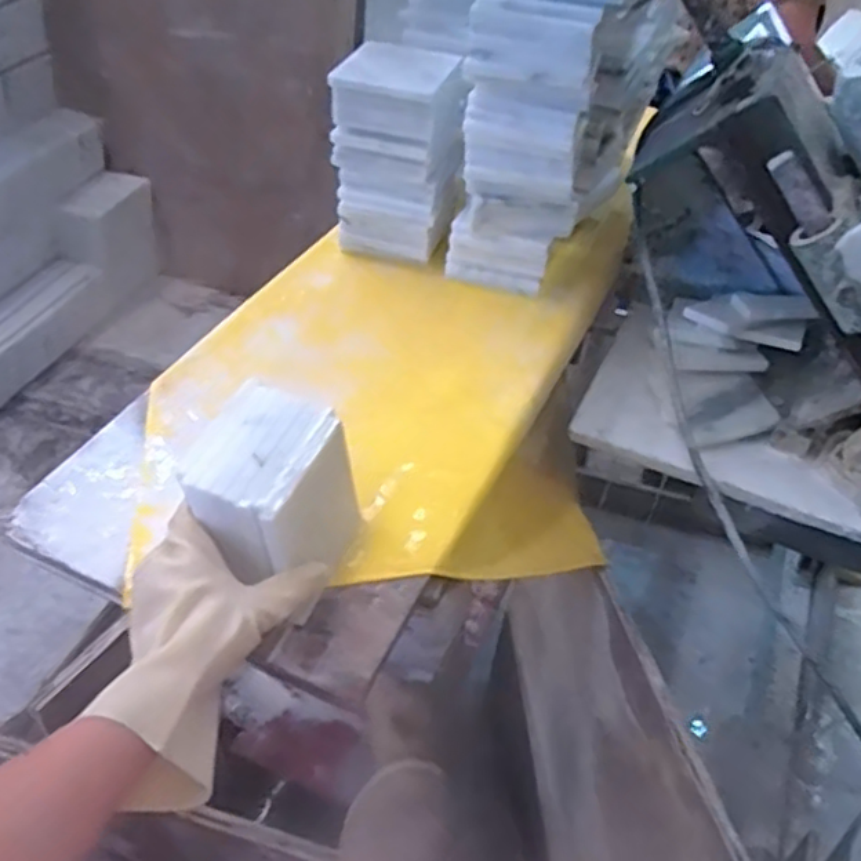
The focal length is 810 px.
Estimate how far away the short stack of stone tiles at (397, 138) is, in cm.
83.9
